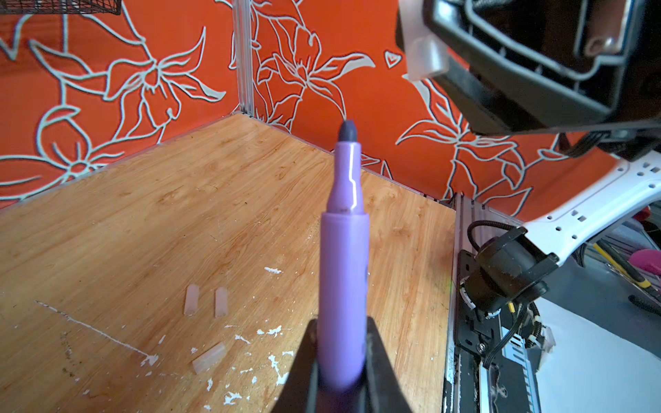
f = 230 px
Query: Would you mind estimating how wide the purple pen is?
Result: 1.4 centimeters
Query: what is distance of the translucent pen cap to the camera
(a) 4.8 centimeters
(b) 8.8 centimeters
Result: (b) 8.8 centimeters
